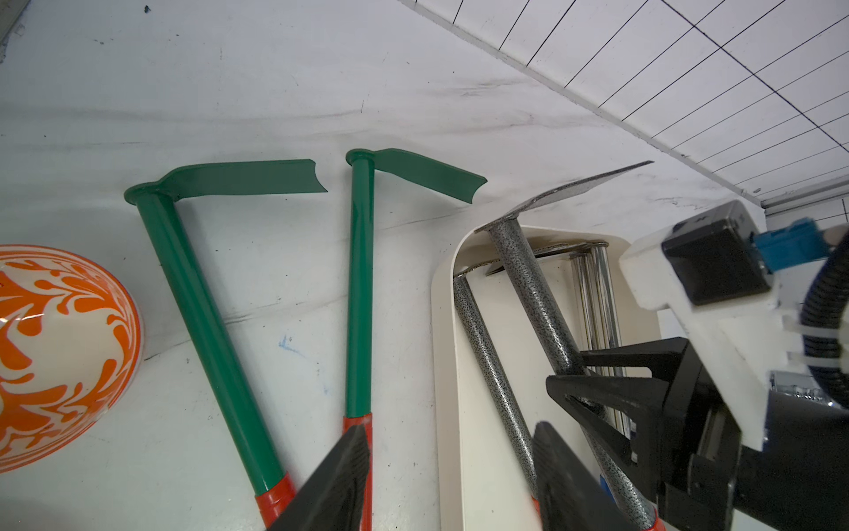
What is the remaining forward travel for the fingers to reach the shaft at 464,299, in centimetres?
19.3
How far apart sideways are the gripper tips and the shaft at 464,299, and in what direction, in centimetres? Positive means right.
+2.7
